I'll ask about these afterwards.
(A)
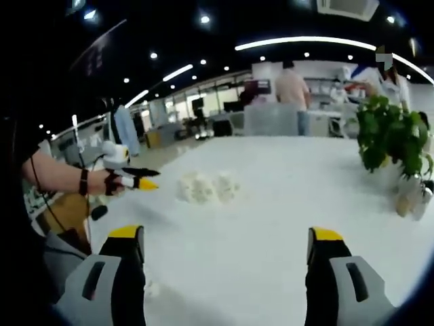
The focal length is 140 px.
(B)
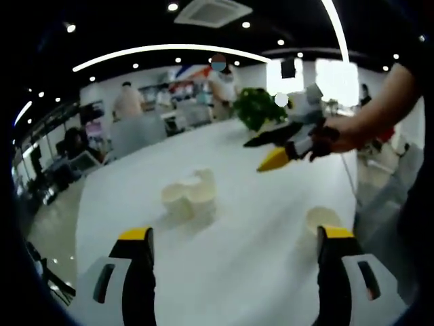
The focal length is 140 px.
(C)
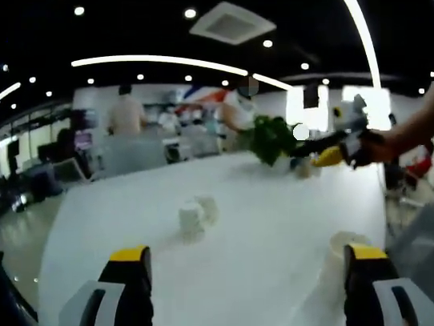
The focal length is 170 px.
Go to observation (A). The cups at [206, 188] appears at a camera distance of 40.8 cm.
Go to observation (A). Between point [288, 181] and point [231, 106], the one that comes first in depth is point [288, 181].
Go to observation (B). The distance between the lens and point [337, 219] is 19.7 cm.
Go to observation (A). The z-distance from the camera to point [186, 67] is 367.0 cm.
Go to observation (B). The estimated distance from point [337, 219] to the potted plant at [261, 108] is 62.9 cm.
